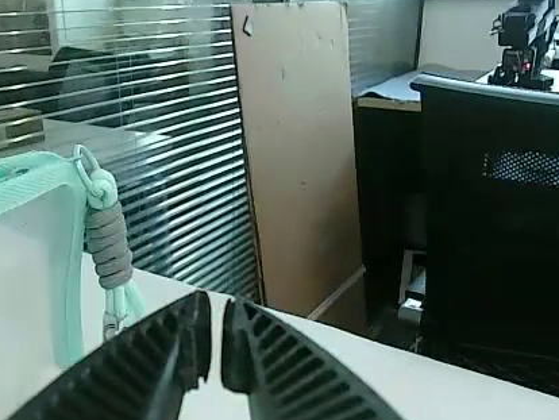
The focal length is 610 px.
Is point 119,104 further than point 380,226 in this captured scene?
No

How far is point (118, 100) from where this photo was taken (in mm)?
1016

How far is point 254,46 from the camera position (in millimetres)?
1128

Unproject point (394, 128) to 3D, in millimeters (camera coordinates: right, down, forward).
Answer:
(315, -222, 1686)

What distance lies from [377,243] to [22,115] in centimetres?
116.6

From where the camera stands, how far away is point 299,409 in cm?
9.8

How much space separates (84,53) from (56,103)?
9.6 cm

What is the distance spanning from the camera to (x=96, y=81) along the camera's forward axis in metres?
0.970

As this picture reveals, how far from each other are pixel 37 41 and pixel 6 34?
0.051 meters

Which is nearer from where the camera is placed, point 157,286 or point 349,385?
point 349,385

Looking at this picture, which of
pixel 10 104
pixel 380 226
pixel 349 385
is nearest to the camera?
pixel 349 385

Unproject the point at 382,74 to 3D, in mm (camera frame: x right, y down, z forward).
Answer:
(314, -412, 1881)

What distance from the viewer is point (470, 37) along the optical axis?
2136mm

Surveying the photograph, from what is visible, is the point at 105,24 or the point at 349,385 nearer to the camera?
the point at 349,385

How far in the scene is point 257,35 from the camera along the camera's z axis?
1.127m

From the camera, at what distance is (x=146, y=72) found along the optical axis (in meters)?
1.063

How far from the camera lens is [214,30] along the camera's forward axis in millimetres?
1199

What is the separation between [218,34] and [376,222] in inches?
31.54

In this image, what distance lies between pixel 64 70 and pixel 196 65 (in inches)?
12.29

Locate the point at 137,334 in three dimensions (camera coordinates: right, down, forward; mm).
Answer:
(-27, 23, 113)

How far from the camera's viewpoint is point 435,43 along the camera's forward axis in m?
2.189

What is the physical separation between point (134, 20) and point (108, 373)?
100.7 cm

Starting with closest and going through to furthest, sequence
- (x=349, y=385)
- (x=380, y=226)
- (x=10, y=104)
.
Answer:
(x=349, y=385) → (x=10, y=104) → (x=380, y=226)
